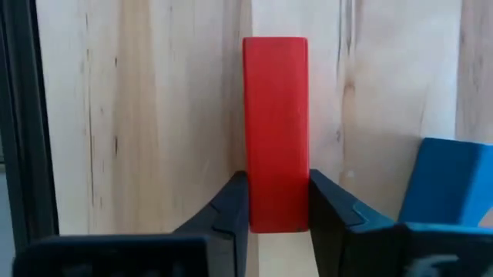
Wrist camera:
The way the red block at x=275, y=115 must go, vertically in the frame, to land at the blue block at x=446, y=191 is down.
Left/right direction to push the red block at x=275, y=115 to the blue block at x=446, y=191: right.
